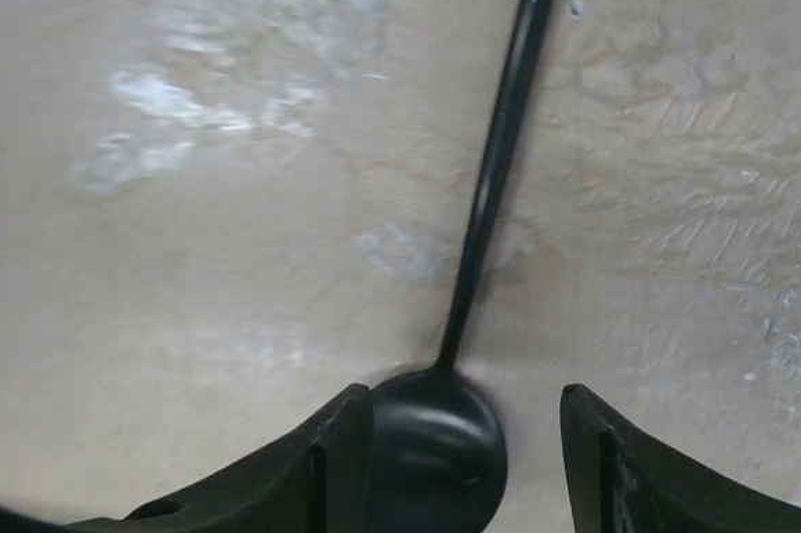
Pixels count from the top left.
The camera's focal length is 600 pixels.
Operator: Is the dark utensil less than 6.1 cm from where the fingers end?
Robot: Yes
